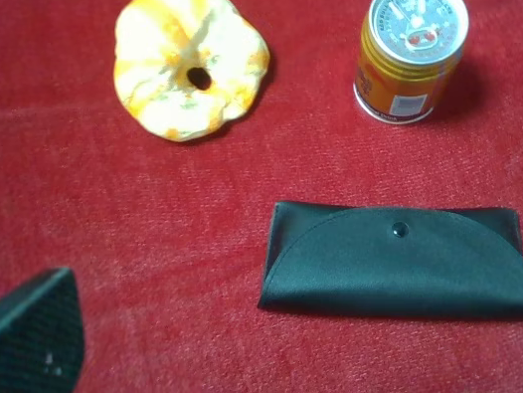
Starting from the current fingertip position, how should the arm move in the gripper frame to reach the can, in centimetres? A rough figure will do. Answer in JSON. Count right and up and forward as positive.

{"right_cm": 6, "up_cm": 1, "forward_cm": 26}

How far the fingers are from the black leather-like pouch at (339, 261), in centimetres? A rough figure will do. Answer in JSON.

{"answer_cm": 24}

